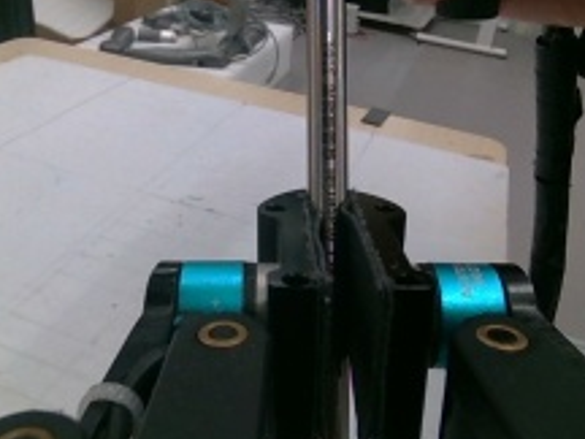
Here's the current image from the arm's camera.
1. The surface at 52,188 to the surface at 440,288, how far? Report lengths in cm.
The distance from the surface at 52,188 to the surface at 440,288 is 37 cm.
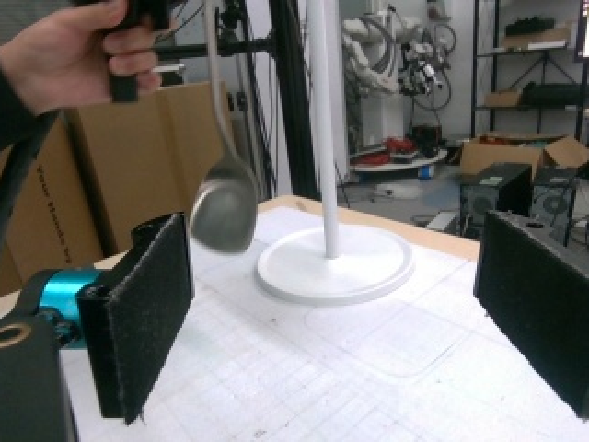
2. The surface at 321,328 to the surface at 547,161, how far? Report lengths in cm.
The distance from the surface at 321,328 to the surface at 547,161 is 234 cm.
